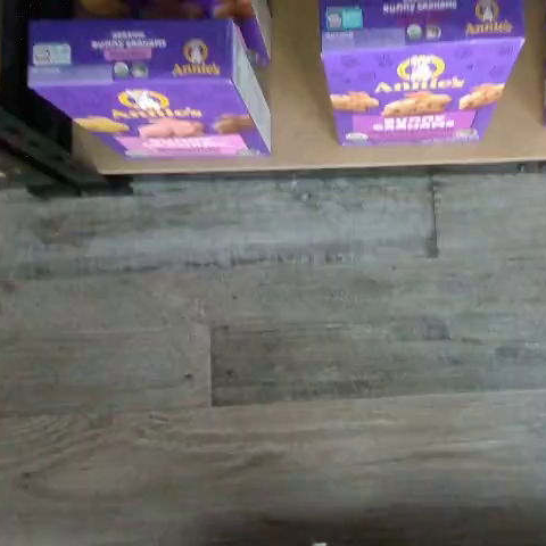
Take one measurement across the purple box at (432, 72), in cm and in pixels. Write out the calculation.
Real span: about 13.7 cm
Opposite edges: (325, 72), (510, 72)
Apparent span = 510 - 325 = 185 px
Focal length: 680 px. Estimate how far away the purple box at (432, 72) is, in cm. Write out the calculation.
Distance = focal length * real span / apparent span = 680 * 13.7 / 185 = 50.4 cm
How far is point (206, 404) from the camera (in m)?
0.703
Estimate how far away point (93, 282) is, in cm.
72.2
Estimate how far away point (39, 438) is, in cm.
70.2
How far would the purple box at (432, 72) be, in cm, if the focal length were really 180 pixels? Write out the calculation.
Distance = focal length * real span / apparent span = 180 * 13.7 / 185 = 13.3 cm
